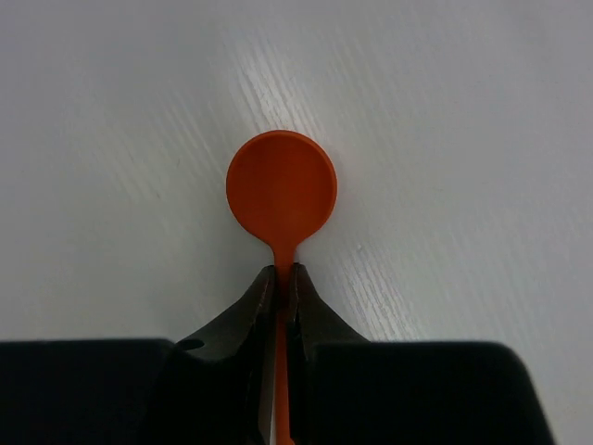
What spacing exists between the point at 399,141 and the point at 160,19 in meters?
0.101

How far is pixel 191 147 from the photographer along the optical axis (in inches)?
5.50

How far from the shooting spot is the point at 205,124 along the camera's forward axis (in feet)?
0.457

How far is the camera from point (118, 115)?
0.450ft

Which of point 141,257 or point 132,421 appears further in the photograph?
point 141,257

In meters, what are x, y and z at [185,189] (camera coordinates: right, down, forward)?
(-0.043, -0.014, 0.141)

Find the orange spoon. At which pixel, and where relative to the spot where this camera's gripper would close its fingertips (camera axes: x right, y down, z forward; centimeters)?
(281, 190), offset (-0.1, -3.2, -1.0)

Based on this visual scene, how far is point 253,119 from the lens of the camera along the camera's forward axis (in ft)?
0.459

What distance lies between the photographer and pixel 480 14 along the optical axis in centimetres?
14.0

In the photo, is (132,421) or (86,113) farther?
(86,113)

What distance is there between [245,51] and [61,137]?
77 mm

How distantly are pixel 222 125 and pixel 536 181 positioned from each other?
0.127m

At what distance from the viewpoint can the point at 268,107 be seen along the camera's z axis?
140 millimetres

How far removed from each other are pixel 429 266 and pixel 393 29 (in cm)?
9.4

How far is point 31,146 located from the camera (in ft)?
0.448

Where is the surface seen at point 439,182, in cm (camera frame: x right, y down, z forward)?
(5.6, -1.7, 14.6)

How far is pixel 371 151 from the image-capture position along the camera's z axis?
0.470 feet
